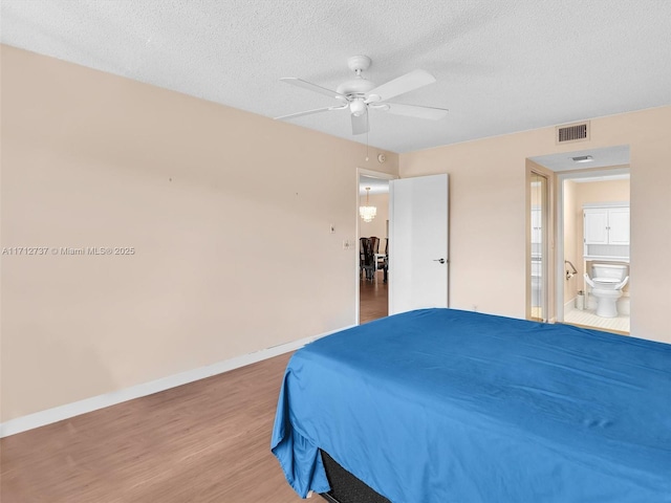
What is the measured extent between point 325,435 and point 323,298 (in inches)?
106

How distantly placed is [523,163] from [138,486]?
14.6ft

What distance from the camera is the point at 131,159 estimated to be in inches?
111

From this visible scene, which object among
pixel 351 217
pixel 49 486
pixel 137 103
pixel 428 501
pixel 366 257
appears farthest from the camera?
pixel 366 257

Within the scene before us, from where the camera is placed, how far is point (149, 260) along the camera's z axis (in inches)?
115

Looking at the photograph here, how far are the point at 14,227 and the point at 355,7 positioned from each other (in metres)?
2.46

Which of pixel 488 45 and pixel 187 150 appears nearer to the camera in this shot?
pixel 488 45

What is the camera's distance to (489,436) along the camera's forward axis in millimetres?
1128

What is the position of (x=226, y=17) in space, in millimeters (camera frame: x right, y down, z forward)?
(-587, -1268, 1991)

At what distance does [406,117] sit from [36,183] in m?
3.05

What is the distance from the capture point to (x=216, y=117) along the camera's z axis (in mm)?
3291

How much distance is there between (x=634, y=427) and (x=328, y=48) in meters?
2.34

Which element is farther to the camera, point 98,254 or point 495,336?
point 98,254

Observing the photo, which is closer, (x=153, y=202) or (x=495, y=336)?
(x=495, y=336)

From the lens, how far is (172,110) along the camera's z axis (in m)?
3.02

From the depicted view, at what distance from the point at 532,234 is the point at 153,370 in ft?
14.1

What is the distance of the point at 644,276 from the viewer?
3.47 meters

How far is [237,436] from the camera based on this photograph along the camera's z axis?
2322 mm

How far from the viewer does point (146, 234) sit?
290cm

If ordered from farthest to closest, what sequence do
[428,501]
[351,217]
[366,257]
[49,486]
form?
1. [366,257]
2. [351,217]
3. [49,486]
4. [428,501]

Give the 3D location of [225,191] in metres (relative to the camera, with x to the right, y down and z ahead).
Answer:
(-1.01, -0.55, 3.38)

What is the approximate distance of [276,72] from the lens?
8.70 ft

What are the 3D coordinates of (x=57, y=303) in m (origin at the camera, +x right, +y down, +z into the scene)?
(-1.89, 0.35, 2.50)
